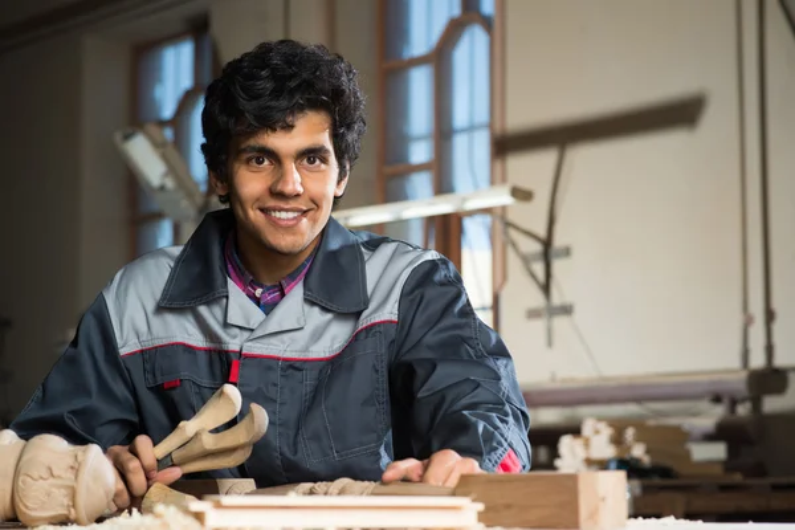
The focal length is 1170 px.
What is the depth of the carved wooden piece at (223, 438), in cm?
130.9
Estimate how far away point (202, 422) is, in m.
1.307
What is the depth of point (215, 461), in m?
1.334
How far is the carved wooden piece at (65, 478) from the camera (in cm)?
123.9
